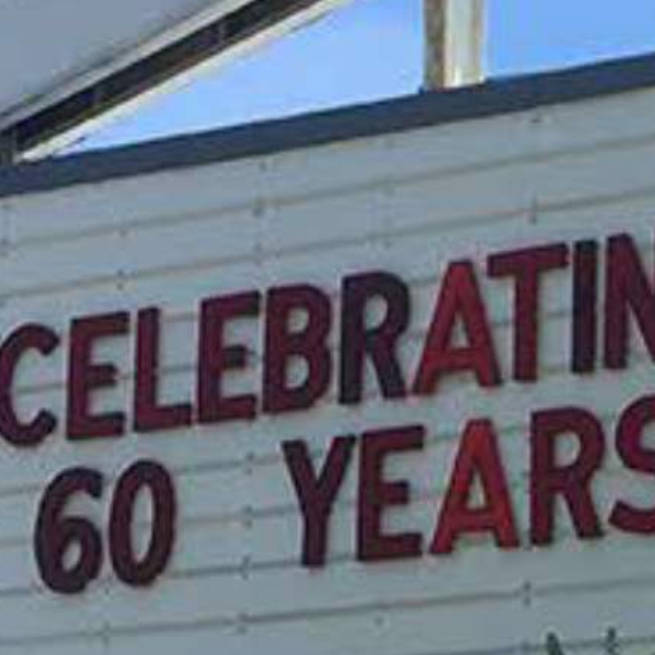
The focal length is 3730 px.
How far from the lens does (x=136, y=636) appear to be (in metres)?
14.2

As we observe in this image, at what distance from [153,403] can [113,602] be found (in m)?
0.77

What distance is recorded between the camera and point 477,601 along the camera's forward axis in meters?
13.2

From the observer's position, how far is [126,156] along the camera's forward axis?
14655 millimetres

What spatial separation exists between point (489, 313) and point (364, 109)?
100 cm

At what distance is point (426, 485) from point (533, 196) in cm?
111

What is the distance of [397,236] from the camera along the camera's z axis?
13.7 m

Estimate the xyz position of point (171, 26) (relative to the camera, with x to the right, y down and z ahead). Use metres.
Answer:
(-0.63, -1.22, 15.12)

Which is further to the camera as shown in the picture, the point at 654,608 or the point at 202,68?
the point at 202,68

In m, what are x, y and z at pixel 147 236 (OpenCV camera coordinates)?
(-0.70, -0.36, 14.54)

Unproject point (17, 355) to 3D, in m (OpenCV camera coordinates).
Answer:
(-1.23, 0.11, 14.83)

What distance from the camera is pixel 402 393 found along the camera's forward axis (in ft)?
44.6

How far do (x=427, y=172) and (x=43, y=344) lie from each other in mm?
1934

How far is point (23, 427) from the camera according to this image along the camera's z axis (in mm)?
14724

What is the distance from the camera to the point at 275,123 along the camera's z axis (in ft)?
46.6

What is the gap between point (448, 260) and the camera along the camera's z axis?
44.5ft

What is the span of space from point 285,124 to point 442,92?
75 centimetres

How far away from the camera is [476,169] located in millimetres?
13553

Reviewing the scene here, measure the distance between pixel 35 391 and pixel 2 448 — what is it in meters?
0.27
